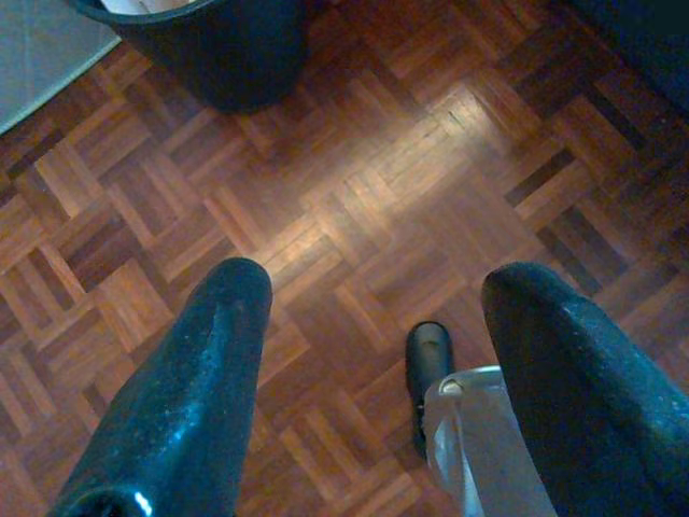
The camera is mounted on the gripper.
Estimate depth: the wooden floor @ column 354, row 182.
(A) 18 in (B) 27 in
(B) 27 in

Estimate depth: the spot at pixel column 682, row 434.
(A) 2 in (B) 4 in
(A) 2 in

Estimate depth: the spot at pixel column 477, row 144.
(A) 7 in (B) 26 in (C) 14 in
(B) 26 in

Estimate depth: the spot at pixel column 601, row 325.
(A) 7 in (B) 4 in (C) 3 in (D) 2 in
(C) 3 in

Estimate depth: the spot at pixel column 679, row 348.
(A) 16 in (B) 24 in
(B) 24 in

